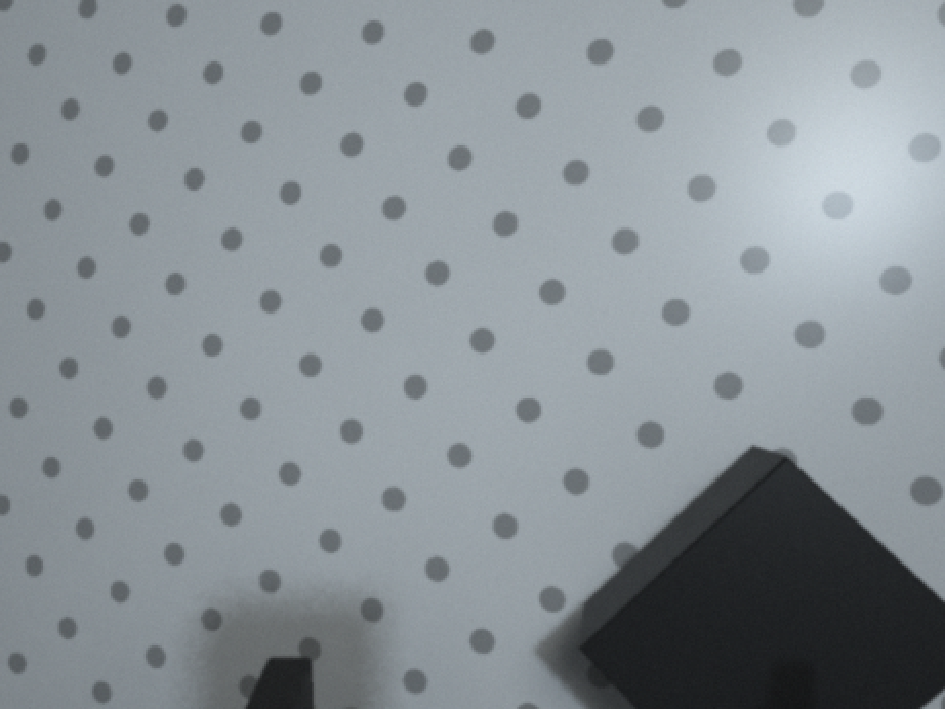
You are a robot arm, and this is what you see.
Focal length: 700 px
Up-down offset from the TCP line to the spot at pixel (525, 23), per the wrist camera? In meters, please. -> 0.149 up
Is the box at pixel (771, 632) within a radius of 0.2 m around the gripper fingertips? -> Yes
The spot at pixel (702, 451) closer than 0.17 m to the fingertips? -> Yes
